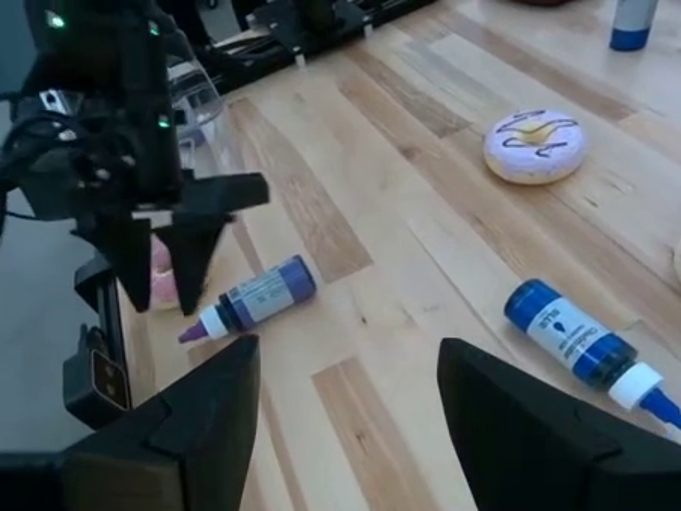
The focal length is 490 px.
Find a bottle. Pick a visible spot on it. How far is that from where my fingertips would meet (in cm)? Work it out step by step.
Where the fingertips would meet: at (351, 357), depth ≈ 10.9 cm
Bottle: at (573, 338), depth ≈ 30.1 cm
Forward = object depth − fingertip depth = 30.1 − 10.9 = 19.2 cm
Right of the fingertips ≈ 15.6 cm
Down from the fingertips ≈ 2.1 cm
Distance = √(forward² + right² + down²) = √(19.2² + 15.6² + 2.1²) = 24.8 cm
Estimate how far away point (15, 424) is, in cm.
158.0
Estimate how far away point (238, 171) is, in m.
0.53
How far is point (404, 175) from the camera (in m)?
0.49
